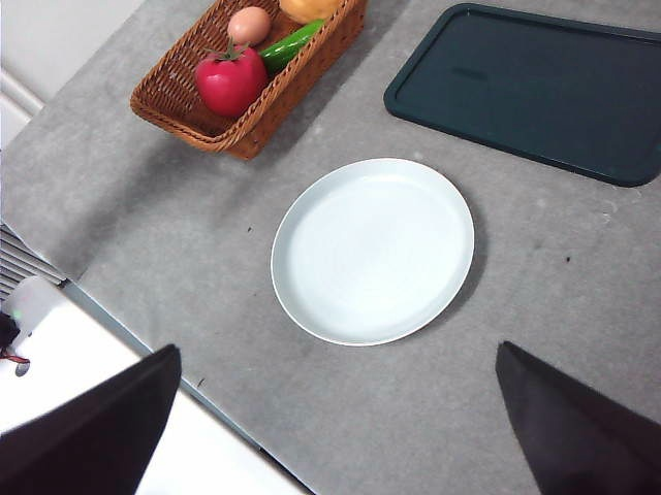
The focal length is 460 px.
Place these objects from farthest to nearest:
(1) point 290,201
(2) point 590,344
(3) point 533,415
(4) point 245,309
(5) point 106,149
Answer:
(5) point 106,149 > (1) point 290,201 > (4) point 245,309 > (2) point 590,344 > (3) point 533,415

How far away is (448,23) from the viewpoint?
52.3 cm

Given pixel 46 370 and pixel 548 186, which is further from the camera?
pixel 46 370

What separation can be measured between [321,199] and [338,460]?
0.238m

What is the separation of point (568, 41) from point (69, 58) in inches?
54.25

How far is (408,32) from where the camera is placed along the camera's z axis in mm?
545

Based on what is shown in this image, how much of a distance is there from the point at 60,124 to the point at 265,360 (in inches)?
21.22

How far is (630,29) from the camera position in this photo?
0.439m

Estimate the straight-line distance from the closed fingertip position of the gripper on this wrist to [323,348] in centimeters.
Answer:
28.5

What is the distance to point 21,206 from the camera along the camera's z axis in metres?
0.639

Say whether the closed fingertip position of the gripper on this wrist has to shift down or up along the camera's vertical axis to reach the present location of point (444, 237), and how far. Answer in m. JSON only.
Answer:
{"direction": "up", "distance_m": 0.037}

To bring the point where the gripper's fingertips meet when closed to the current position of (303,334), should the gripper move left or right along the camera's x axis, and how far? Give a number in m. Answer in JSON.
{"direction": "left", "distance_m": 0.033}

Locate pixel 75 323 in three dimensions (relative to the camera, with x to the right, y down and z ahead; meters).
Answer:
(-0.284, 0.084, 0.507)

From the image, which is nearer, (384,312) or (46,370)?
(384,312)

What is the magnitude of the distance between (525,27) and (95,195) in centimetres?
54.2

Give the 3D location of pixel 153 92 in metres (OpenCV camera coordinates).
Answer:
(-0.227, -0.189, 0.574)

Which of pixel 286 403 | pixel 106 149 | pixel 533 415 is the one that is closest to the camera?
pixel 533 415

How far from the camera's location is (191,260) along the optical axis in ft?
1.627

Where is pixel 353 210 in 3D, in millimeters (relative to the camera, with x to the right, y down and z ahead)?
(15, -34, 452)

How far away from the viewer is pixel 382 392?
368 mm

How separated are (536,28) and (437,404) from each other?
15.33 inches

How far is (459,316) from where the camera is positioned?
37.6cm

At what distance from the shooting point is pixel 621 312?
0.339 meters

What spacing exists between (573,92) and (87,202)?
56.9 centimetres

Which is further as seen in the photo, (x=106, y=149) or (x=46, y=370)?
(x=106, y=149)

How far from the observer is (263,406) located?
39.4 cm

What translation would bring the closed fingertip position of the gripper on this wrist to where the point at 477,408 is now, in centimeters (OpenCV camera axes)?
(10.0, 8.9, 21.8)
